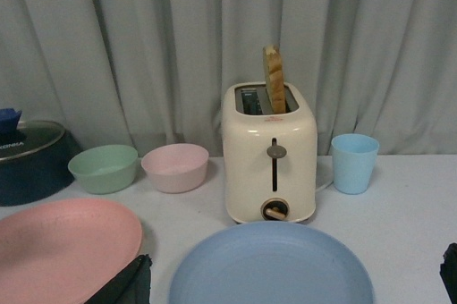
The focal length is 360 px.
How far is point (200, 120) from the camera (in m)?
0.673
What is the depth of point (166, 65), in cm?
61.6
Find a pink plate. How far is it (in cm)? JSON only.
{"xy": [38, 262], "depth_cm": 47.0}
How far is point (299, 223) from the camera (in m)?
0.538
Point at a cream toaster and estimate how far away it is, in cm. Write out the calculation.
Location: (268, 147)
Endpoints: (223, 152), (315, 151)
Size in the image = √((315 − 223)² + (152 − 151)²) = 92 px
True size ≈ 12.5 cm
Depth = focal length × true size ÷ size in the image = 360 × 12.5 ÷ 92 = 48.9 cm
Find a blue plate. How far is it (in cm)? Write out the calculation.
Location: (271, 298)
Endpoints: (169, 303), (373, 303)
Size in the image = 373 − 169 = 204 px
True size ≈ 21.9 cm
Depth = focal length × true size ÷ size in the image = 360 × 21.9 ÷ 204 = 38.6 cm
